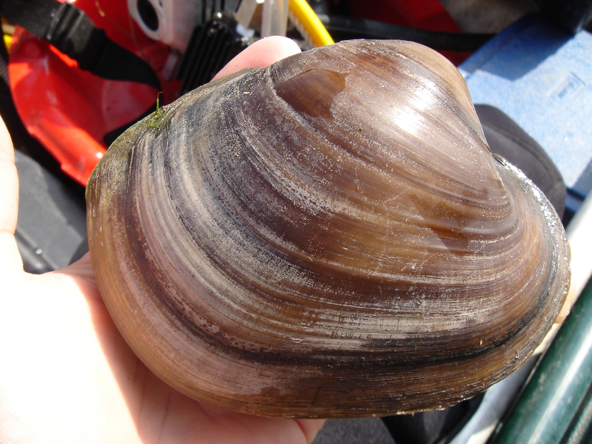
Q1. The wet shiny shell near (325, 239) width?
A. 37.3 centimeters
B. 21.3 centimeters
C. 65.2 centimeters
D. 12.2 centimeters
A1. D

Q2. Please tell me the depth of the wet shiny shell near (325, 239) as seen from the camera.
A. 10.8 centimeters
B. 50.1 centimeters
C. 23.2 centimeters
D. 5.0 centimeters
A2. A

